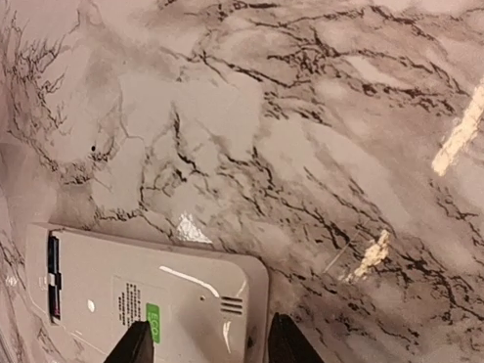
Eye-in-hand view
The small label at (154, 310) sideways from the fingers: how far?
From here, 2 centimetres left.

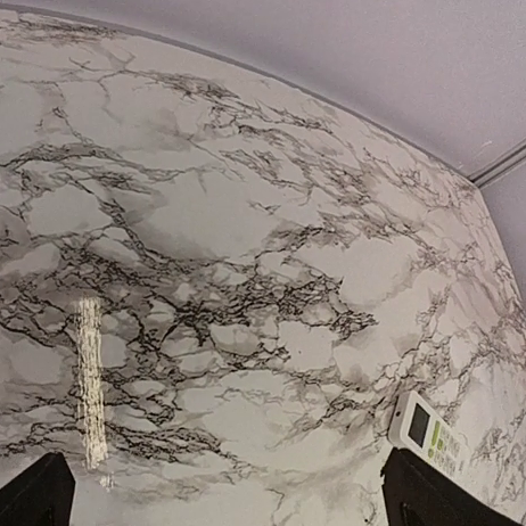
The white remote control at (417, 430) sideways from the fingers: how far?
From here, 18 centimetres right.

